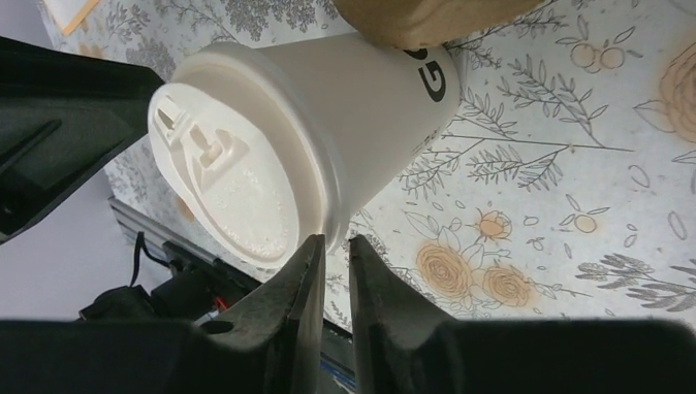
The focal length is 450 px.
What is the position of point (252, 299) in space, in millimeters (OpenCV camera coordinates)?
(-19, 21, 91)

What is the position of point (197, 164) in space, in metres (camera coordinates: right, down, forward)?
(-0.058, -0.013, 0.172)

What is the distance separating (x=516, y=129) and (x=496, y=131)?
10 mm

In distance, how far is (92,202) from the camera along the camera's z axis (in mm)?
733

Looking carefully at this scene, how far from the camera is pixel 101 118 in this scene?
0.546 ft

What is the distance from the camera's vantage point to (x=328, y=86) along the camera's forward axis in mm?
153

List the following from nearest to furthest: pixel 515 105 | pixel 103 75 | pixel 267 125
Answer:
pixel 267 125, pixel 103 75, pixel 515 105

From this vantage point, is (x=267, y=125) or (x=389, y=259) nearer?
(x=267, y=125)

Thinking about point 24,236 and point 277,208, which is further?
point 24,236

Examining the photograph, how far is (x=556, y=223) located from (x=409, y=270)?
0.113 meters

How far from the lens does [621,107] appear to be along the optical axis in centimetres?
17.7

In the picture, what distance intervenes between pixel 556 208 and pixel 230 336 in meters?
0.191

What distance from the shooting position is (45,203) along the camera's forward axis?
17.6 centimetres

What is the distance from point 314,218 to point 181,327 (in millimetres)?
113

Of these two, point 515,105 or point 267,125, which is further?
point 515,105

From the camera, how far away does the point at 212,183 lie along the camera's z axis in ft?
0.565

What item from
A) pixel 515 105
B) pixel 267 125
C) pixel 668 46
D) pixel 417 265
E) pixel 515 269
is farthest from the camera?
pixel 417 265

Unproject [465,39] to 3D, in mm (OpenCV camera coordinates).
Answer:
(55, -73, 207)

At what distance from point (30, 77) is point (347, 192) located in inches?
5.41

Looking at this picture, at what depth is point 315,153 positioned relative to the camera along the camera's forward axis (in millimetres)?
138

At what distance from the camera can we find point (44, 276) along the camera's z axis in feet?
2.307

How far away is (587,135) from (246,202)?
5.69 inches

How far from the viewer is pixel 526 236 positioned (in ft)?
0.764
